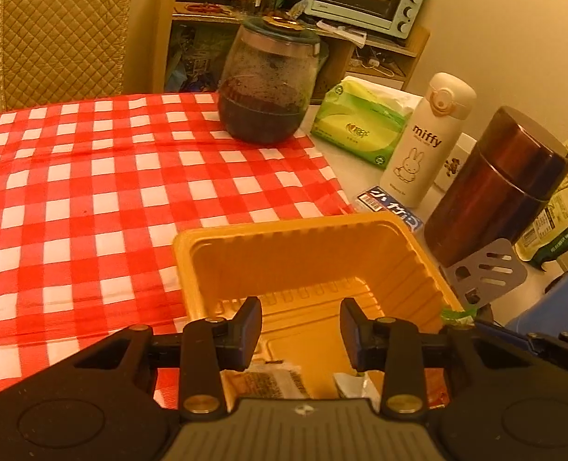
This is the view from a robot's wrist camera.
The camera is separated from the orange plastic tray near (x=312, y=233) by 0.289 meters.
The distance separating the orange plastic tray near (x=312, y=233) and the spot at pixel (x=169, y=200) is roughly 0.165 meters.
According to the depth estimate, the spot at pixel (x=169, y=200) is 0.358 meters from the camera.
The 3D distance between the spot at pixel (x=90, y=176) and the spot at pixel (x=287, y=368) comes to 0.294 meters.
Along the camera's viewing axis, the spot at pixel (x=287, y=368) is 0.244 meters out.
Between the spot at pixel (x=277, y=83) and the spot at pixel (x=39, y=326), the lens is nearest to the spot at pixel (x=39, y=326).
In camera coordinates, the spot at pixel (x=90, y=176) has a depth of 0.347 meters.
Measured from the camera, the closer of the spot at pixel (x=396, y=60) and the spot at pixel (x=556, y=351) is the spot at pixel (x=556, y=351).
